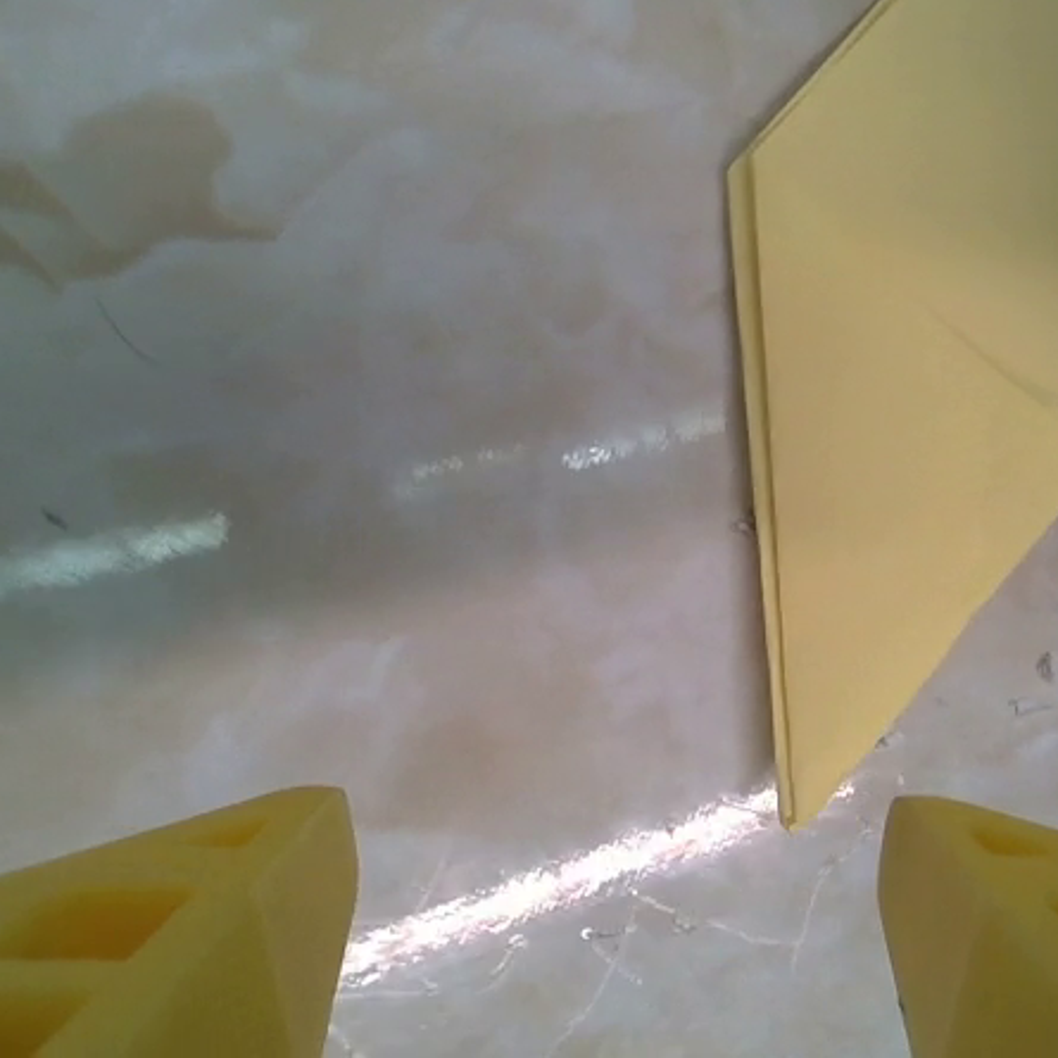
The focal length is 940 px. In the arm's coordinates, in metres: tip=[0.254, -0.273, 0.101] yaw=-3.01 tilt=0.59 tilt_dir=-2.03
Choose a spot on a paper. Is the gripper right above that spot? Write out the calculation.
Paper: at (973, 212)
Where the gripper would land: (458, 692)
Offset right in the picture ≈ 0.111 m
Offset up in the picture ≈ 0.099 m
Picture right, in the arm's axes = (cos(yaw), sin(yaw)) = (cos(-3.01), sin(-3.01)) = (-0.991, -0.131)
Picture up, in the arm's axes = (-sin(yaw), cos(yaw)) = (0.131, -0.991)
Move = offset right × picture right + offset up × picture up = 0.111 × (-0.991, -0.131) + 0.099 × (0.131, -0.991) = (-0.097, -0.113) m
New position = tip + move = (0.254, -0.273) + (-0.097, -0.113) = (0.157, -0.386) m
Distance to move = √((-0.097)² + (-0.113)²) = 0.149 m
Lined up (within 0.02 m)? 0.149 ≥ 0.02, so no
